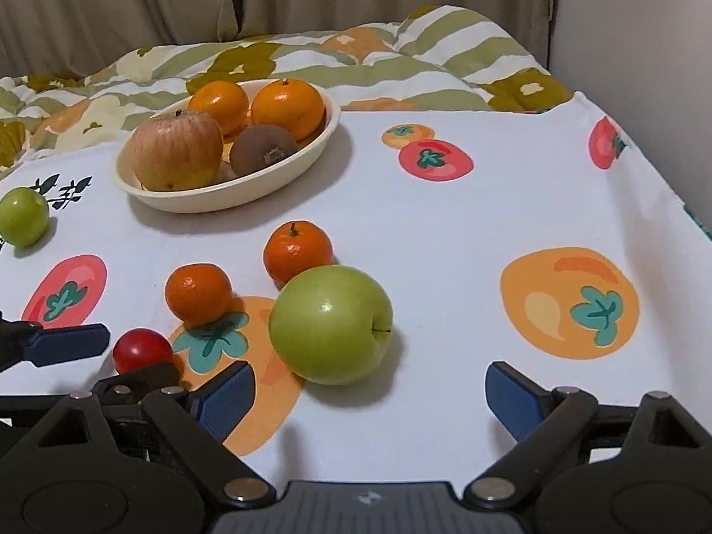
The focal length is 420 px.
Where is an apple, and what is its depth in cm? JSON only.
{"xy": [331, 316], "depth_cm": 16.9}
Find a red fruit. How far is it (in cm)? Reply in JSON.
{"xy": [140, 347], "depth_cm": 18.5}
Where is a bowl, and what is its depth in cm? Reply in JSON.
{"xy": [237, 191], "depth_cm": 26.5}
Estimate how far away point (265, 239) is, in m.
0.270
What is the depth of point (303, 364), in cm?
17.3
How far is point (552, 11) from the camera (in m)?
1.109
